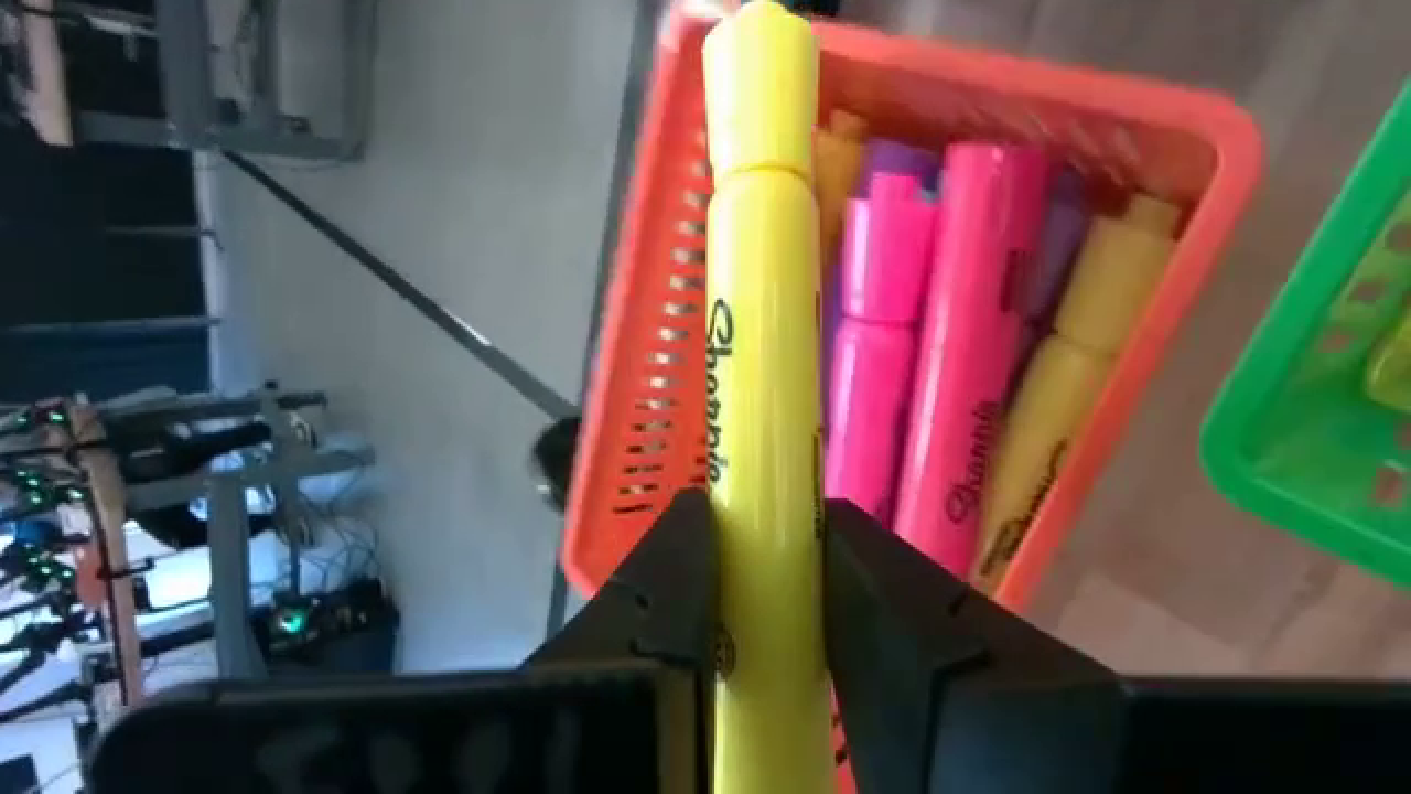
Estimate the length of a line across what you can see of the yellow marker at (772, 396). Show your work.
True size ≈ 1.5 cm
Opposite edges: (709, 398), (819, 396)
Apparent size = √((819 − 709)² + (398 − 396)²) = 110 px
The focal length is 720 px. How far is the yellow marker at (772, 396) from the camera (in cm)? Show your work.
Distance from the camera = focal length × true size / apparent size = 720 × 1.5 / 110 = 9.8 cm
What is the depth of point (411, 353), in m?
2.346
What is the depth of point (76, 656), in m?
2.428
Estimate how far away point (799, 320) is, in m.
0.099
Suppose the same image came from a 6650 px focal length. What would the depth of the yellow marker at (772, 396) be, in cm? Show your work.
Distance from the camera = focal length × true size / apparent size = 6650 × 1.5 / 110 = 90.7 cm
